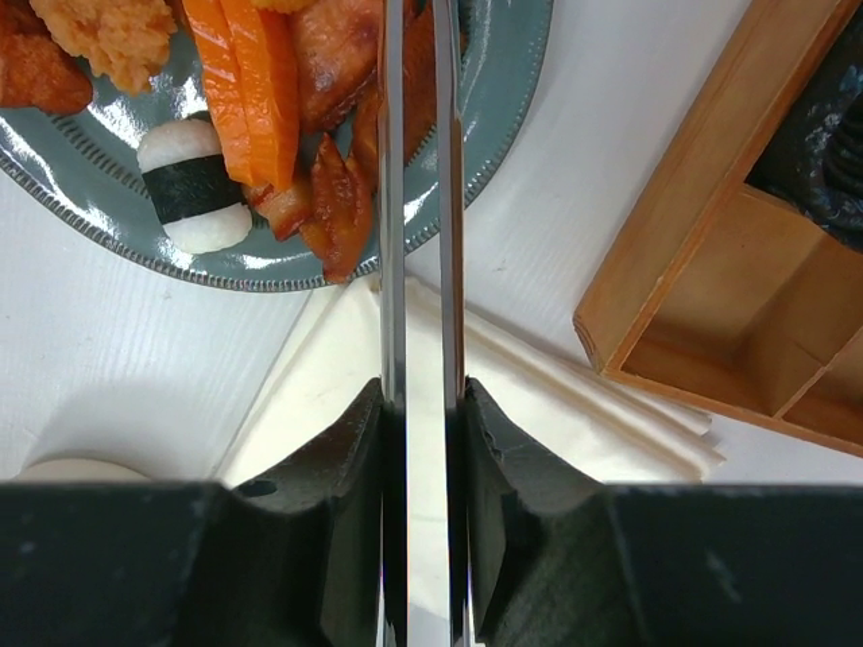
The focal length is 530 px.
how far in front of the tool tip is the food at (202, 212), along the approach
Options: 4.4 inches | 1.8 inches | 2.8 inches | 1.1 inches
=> 2.8 inches
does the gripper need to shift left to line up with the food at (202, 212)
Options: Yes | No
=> Yes
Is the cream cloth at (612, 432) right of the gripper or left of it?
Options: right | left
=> right
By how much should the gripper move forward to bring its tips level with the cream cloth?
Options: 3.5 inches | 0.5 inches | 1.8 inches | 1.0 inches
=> 1.8 inches
